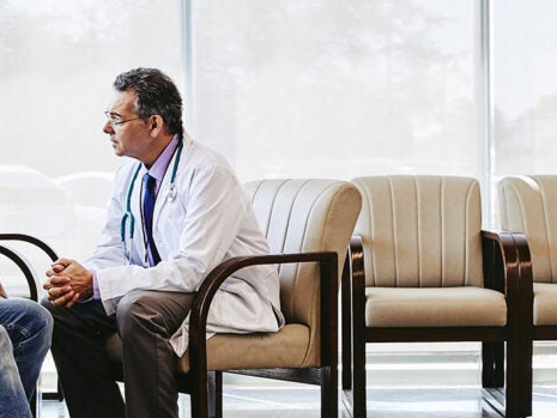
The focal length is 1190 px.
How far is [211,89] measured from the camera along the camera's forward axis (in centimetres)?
574

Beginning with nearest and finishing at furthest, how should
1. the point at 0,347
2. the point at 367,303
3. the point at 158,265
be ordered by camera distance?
the point at 0,347 < the point at 158,265 < the point at 367,303

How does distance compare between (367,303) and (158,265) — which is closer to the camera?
(158,265)

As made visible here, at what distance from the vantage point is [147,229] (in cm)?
394

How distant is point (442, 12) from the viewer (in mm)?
5779

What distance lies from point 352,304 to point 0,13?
2350 millimetres

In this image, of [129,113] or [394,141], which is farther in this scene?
[394,141]

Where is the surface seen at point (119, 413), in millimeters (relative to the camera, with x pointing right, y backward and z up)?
(-496, -3726, -639)

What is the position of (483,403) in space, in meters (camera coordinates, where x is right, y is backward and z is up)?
(0.88, -5.05, -0.83)

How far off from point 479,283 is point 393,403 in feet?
2.08

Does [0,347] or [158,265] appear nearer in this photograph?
[0,347]

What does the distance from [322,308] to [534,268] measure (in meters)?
1.61

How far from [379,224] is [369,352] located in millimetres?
932

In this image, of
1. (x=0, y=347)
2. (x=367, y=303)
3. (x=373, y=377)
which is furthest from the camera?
(x=373, y=377)

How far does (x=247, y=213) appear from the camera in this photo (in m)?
3.87

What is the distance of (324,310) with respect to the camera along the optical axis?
3747mm

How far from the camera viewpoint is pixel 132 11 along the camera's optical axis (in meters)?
5.74

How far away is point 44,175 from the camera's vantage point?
5.74 m

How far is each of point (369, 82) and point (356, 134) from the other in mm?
262

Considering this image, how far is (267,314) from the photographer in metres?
3.68

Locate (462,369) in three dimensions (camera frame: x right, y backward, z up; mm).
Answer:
(889, -5696, -773)

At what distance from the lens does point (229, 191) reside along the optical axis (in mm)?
3766

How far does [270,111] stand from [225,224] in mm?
2076
